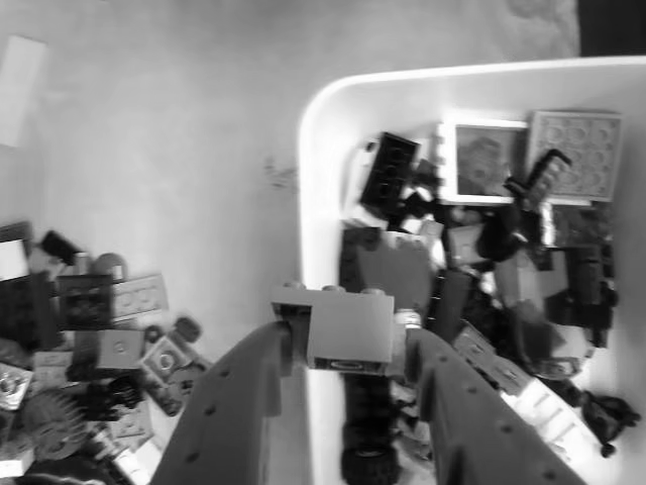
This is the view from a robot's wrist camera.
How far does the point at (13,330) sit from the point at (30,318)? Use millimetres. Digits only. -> 19
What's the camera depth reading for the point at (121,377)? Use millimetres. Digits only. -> 248
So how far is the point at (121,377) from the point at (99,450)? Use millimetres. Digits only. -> 57
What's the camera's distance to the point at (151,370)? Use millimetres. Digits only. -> 247
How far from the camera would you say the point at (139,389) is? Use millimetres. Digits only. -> 249
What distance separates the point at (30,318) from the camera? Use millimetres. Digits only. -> 246
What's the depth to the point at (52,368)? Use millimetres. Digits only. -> 248
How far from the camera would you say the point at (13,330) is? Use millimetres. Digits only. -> 249
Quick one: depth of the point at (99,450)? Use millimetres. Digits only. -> 249
